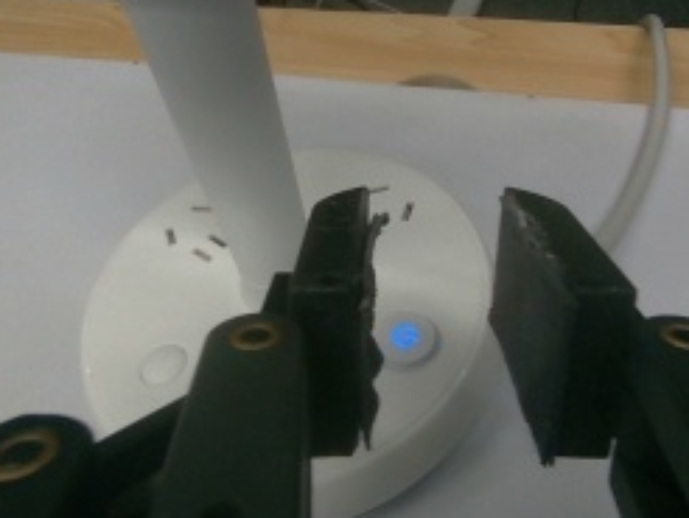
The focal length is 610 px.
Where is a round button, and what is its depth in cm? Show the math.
Position in the image: (407, 331)
Endpoints: (407, 315), (407, 365)
Size in the image = 365 - 315 = 50 px
True size ≈ 1.3 cm
Distance from the camera = focal length × true size / size in the image = 610 × 1.3 / 50 = 15.9 cm
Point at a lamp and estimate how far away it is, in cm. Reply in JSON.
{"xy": [225, 88], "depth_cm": 11.7}
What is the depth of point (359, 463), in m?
0.137
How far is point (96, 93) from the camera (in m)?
0.303
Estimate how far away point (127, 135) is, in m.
0.277
